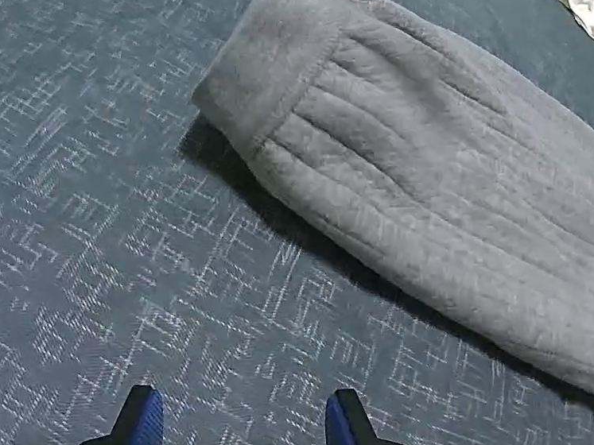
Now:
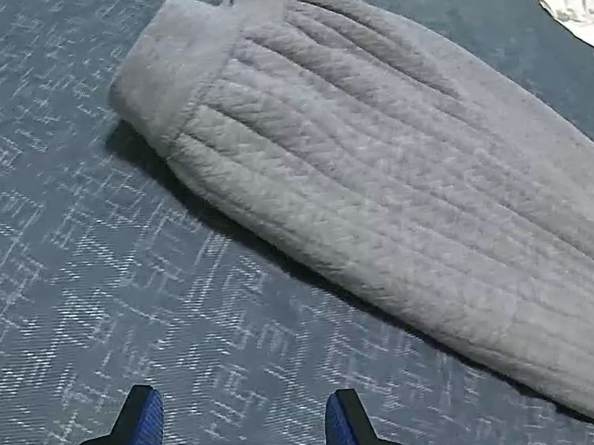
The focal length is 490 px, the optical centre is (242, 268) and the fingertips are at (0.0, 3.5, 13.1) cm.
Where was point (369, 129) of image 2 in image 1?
[434, 144]
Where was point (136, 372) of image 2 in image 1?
[214, 380]
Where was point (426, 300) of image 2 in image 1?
[492, 309]
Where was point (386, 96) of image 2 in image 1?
[446, 112]
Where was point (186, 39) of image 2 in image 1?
[280, 41]
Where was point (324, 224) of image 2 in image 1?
[399, 237]
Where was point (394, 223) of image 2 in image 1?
[456, 237]
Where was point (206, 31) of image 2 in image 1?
[299, 35]
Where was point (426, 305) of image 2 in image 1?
[492, 313]
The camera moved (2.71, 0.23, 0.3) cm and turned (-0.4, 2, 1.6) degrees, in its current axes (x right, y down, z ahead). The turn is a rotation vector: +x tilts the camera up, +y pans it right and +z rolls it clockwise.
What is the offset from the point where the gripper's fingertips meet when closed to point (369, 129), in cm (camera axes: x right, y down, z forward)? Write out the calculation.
In image 1: (434, 144)
Lens distortion: too large to triangulate
Depth ≈ 27.0 cm
Right of the camera ≈ 7.4 cm
Down from the camera ≈ -8.1 cm
From the fingertips = (right, down, depth) − fingertips = (7.4, -8.1, 27.0) − (0.0, 3.5, 13.1) = (7.4, -11.6, 13.9) cm
Would closing now pinch that exact spot? no
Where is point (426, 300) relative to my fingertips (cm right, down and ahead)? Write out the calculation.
In image 1: (492, 309)
Lens distortion: too large to triangulate
Depth ≈ 23.6 cm
Right of the camera ≈ 9.3 cm
Down from the camera ≈ 1.7 cm
From the fingertips = (right, down, depth) − fingertips = (9.3, 1.7, 23.6) − (0.0, 3.5, 13.1) = (9.3, -1.8, 10.5) cm
Would closing now pinch that exact spot? no
